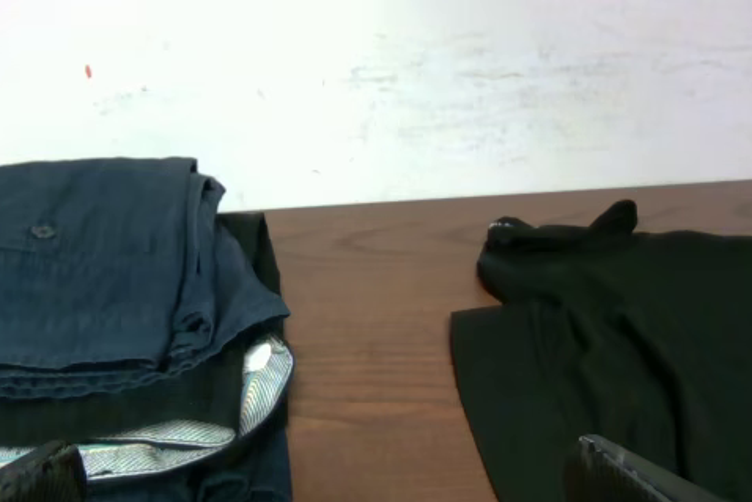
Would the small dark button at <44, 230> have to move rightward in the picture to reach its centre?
Yes

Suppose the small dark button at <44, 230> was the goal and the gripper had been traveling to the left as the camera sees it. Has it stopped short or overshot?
Stopped short

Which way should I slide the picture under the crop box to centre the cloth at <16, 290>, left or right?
Right

